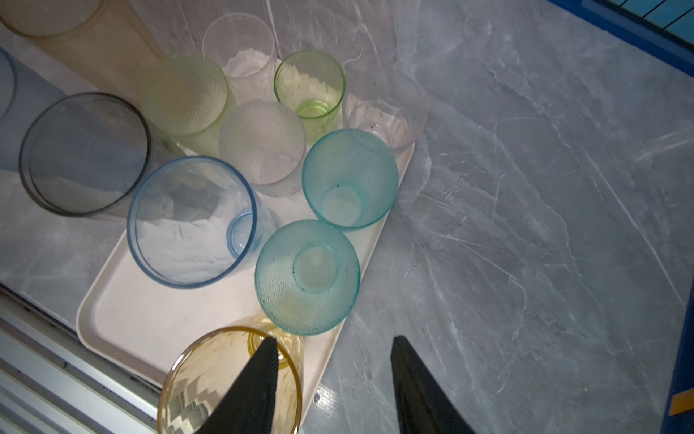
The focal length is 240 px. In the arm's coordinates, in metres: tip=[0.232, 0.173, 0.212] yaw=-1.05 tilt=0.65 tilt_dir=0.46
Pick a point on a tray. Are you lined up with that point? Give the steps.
Tray: pixel (141, 321)
Spot straight below the gripper: (331, 305)
Offset right in the image ≈ -0.212 m
Offset up in the image ≈ -0.032 m
Image right, in the arm's axes = (cos(yaw), sin(yaw)) = (cos(-1.05), sin(-1.05)) = (0.498, -0.867)
Image up, in the arm's axes = (-sin(yaw), cos(yaw)) = (0.867, 0.498)
Move = offset right × image right + offset up × image up = -0.212 × (0.498, -0.867) + (-0.032) × (0.867, 0.498) = (-0.133, 0.168) m
Goal = tip + move = (0.232, 0.173) + (-0.133, 0.168) = (0.099, 0.341) m
Distance to move = √((-0.133)² + 0.168²) = 0.214 m
Lined up (within 0.02 m)? 0.214 ≥ 0.02, so no
